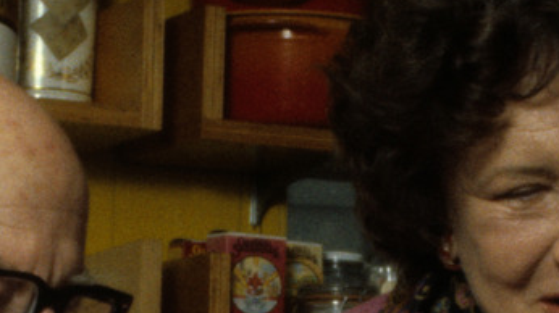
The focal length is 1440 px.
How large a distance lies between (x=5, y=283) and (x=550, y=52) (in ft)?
1.73

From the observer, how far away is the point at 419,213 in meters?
1.43

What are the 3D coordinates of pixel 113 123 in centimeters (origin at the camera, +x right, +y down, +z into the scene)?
(-24, -5, 212)

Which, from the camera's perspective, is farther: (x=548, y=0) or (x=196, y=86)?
(x=196, y=86)

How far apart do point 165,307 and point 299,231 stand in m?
0.34

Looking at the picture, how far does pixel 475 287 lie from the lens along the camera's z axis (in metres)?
1.33

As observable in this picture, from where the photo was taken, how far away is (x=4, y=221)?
1.04m

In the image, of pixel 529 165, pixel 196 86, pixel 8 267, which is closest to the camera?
pixel 8 267

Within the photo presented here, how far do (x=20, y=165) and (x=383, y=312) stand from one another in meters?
0.53

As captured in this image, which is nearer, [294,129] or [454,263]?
[454,263]

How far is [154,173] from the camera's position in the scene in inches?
97.1

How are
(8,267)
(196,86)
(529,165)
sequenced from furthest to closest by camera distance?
(196,86) > (529,165) > (8,267)

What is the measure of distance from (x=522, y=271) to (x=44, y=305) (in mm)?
448

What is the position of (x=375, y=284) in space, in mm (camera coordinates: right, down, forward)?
(161, 215, 2408)

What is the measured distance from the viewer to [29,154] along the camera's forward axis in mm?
1076

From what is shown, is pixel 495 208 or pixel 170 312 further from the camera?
pixel 170 312

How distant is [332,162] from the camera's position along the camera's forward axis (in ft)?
7.56

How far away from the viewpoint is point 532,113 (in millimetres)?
1258

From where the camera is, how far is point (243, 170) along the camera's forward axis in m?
2.49

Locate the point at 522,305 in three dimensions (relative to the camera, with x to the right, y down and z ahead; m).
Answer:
(0.22, 0.13, 1.28)

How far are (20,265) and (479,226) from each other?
17.9 inches

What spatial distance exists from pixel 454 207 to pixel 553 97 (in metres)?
0.17

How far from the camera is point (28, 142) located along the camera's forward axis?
1083 millimetres
